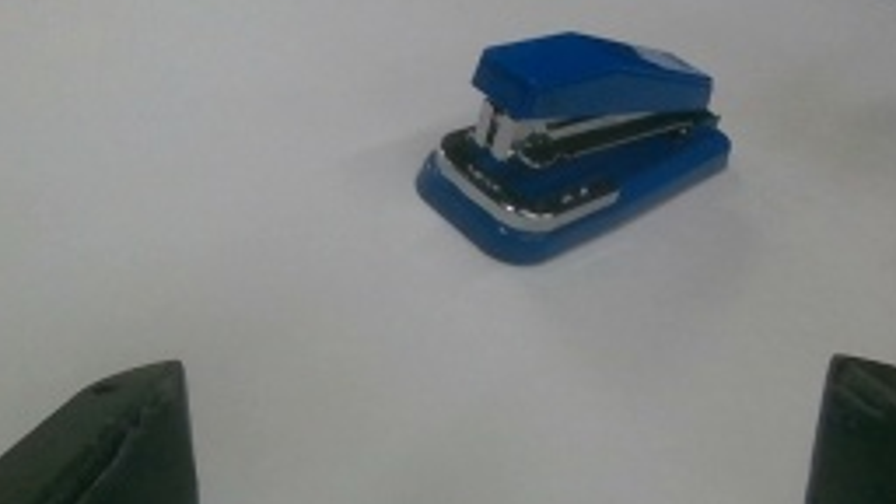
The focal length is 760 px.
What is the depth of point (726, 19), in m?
0.42
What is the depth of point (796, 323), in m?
0.25
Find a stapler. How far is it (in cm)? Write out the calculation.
Pixel: (593, 138)
Endpoints: (522, 44), (608, 228)
Size in pixels = √((608 − 522)² + (228 − 44)²) = 203 px
Real size ≈ 6.7 cm
Distance = focal length × real size / size in pixels = 760 × 6.7 / 203 = 25.1 cm
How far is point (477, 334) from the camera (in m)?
0.22
